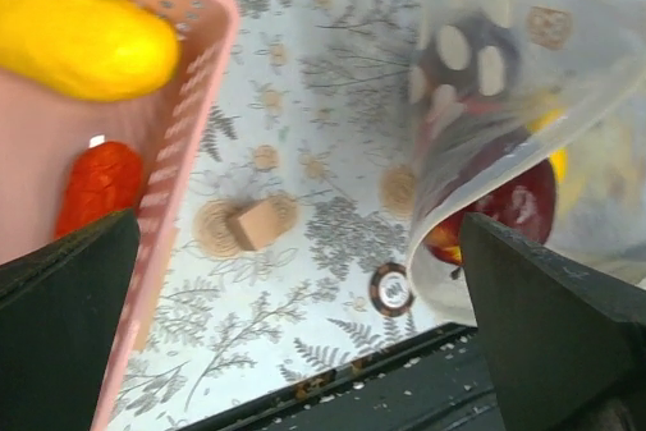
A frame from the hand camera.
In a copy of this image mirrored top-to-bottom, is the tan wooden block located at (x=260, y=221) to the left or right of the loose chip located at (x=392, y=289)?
left
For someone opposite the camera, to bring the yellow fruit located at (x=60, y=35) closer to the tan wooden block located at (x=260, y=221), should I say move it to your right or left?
left
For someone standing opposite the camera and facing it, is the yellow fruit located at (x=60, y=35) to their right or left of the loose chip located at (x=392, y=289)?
right
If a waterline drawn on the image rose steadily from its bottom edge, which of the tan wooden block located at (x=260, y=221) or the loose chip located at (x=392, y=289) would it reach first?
the loose chip
